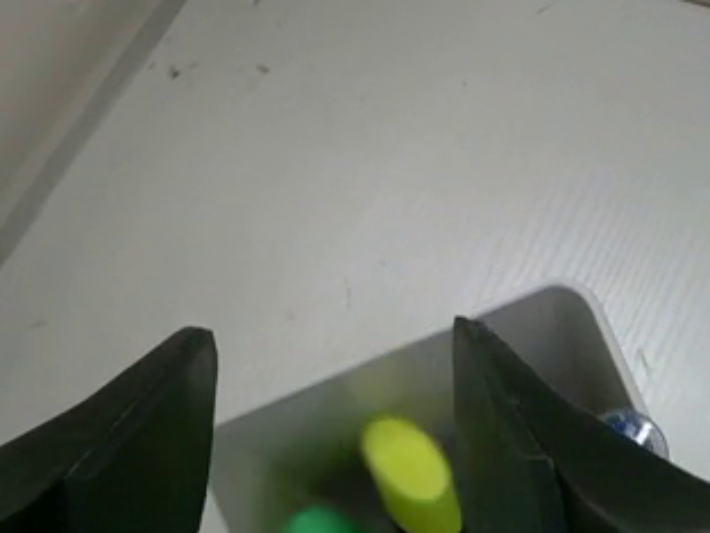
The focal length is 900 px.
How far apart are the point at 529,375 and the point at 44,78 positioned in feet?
1.181

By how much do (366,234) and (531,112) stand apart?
0.084 metres

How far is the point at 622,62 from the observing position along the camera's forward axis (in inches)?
14.15

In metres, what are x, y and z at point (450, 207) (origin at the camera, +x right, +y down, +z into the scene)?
(0.038, -0.024, 0.358)

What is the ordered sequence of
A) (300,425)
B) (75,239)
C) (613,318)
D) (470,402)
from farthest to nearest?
(75,239) > (613,318) > (300,425) > (470,402)

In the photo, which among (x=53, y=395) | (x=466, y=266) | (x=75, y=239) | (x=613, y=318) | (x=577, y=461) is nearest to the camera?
(x=577, y=461)

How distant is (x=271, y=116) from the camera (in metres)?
0.400

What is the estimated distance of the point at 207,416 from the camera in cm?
14.0

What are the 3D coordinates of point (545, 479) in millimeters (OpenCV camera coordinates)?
(18, 20, 83)

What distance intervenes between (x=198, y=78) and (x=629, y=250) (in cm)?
21.4

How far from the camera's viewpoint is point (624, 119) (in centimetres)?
35.0

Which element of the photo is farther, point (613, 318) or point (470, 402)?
point (613, 318)

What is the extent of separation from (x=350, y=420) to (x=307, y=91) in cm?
22.1

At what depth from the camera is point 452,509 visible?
0.204 meters

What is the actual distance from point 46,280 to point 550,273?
221 millimetres

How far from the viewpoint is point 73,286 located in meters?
0.396

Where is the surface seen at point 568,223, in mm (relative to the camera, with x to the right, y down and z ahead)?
(81, -17, 341)

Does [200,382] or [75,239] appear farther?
[75,239]

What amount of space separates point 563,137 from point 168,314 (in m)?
0.177

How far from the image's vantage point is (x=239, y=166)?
0.395 m

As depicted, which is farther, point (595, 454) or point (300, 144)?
point (300, 144)

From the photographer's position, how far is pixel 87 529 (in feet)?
0.271

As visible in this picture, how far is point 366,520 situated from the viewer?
222 mm
